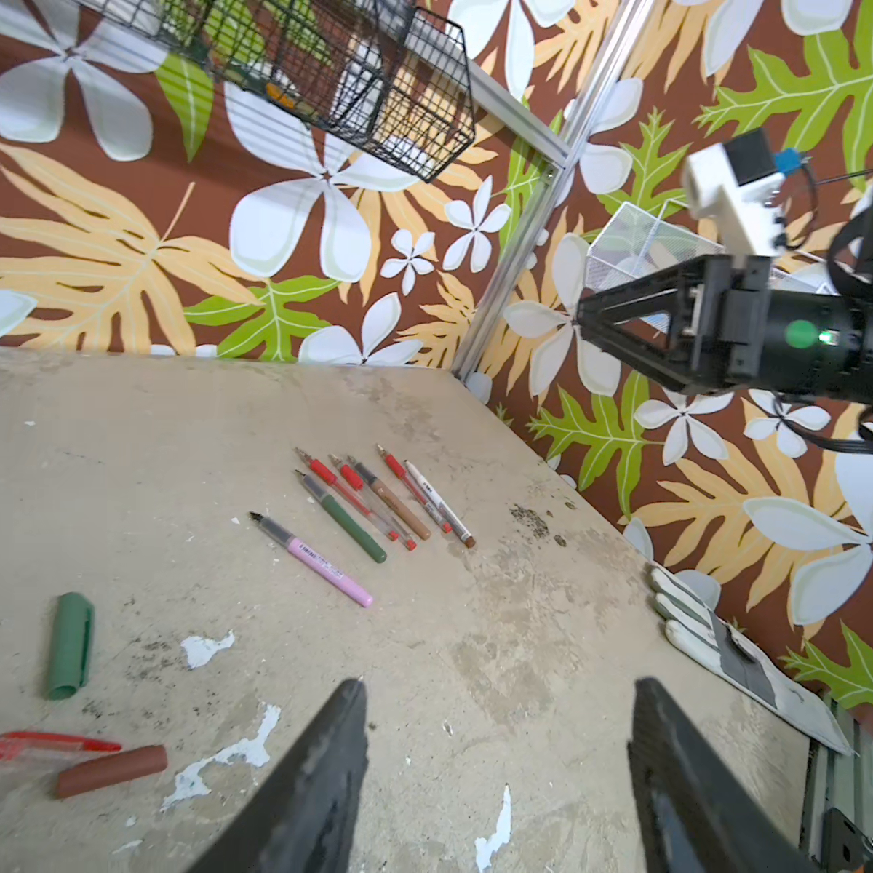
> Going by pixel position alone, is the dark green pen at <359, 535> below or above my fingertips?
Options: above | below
above
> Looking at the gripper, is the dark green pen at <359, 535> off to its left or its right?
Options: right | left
left
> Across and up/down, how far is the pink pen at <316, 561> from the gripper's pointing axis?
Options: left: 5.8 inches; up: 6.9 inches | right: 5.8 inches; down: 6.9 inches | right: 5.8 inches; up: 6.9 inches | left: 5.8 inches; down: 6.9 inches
left: 5.8 inches; down: 6.9 inches
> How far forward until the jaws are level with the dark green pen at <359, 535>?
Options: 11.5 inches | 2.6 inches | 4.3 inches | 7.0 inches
11.5 inches
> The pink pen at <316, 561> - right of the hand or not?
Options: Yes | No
No
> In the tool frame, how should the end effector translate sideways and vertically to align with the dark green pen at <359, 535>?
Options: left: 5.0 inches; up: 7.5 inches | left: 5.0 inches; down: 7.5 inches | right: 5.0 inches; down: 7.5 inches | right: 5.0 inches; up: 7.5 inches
left: 5.0 inches; down: 7.5 inches
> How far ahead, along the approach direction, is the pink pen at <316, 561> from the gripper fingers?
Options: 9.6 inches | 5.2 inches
9.6 inches
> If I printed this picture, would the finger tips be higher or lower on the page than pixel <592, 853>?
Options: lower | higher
higher
